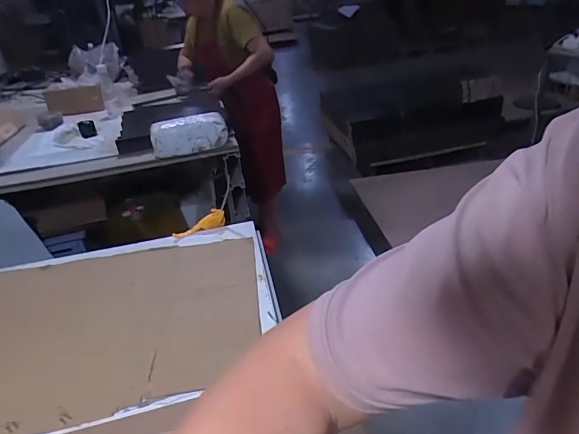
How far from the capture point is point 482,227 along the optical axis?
205 millimetres

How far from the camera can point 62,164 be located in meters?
1.524

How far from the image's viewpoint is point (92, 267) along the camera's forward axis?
935mm

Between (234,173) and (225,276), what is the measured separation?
80.3 centimetres

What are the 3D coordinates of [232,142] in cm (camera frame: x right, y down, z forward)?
(-21.6, -27.9, 156.7)

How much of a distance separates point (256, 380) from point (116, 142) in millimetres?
1520

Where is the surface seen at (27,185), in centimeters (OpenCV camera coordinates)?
(-91.8, -11.1, 146.0)

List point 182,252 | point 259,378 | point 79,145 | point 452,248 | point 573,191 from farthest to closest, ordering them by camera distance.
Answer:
1. point 79,145
2. point 182,252
3. point 259,378
4. point 452,248
5. point 573,191

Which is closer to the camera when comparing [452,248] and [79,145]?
[452,248]

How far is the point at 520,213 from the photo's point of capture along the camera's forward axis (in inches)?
7.68

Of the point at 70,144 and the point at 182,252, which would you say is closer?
the point at 182,252

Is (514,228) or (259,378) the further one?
(259,378)

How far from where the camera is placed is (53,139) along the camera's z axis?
171.2 centimetres

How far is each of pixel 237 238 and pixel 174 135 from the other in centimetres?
62.6

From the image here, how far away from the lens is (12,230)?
1.494 meters

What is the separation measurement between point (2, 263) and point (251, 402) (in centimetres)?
169.8

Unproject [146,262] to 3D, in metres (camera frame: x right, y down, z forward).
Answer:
(-0.320, 0.101, 0.931)

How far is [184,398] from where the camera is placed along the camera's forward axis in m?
0.585

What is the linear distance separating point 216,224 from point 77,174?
0.746 meters

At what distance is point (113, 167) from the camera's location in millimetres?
1496

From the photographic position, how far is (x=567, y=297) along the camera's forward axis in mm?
179

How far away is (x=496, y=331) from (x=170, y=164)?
1.438 metres

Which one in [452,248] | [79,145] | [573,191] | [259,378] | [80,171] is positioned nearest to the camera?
[573,191]
